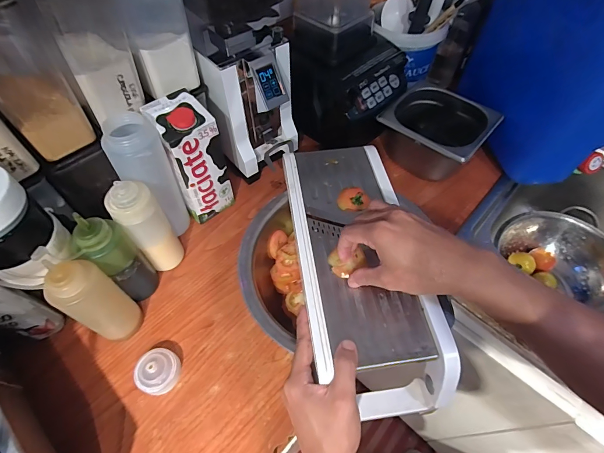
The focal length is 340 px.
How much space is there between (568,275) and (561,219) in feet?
0.38

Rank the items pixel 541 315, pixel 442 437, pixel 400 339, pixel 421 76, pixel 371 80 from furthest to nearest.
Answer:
pixel 442 437
pixel 421 76
pixel 371 80
pixel 400 339
pixel 541 315

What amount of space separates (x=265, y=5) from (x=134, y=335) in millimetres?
503

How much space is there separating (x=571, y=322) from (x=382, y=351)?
0.16m

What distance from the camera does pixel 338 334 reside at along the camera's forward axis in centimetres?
35.0

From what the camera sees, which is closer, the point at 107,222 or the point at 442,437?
the point at 107,222

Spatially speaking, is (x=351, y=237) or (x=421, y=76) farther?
(x=421, y=76)

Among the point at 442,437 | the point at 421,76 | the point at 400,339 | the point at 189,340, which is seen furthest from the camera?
the point at 442,437

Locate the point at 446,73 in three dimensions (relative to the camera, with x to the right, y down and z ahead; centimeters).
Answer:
(34.0, -36.1, 79.8)

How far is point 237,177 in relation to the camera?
65.3cm

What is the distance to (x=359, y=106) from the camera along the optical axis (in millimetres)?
590

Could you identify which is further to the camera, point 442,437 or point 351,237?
point 442,437

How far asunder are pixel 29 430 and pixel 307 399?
0.971ft

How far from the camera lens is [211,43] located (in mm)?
516

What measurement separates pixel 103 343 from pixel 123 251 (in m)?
0.15

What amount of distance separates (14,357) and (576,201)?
3.573ft

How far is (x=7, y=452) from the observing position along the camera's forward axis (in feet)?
1.05

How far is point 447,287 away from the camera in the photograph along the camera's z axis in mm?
303

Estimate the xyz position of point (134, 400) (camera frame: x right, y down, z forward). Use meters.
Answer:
(-0.220, 0.228, 0.445)

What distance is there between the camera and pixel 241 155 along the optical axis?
23.37 inches

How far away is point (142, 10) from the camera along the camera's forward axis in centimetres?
41.4

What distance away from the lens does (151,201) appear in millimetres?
451

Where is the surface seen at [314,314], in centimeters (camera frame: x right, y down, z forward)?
(1.4, 9.4, 36.0)
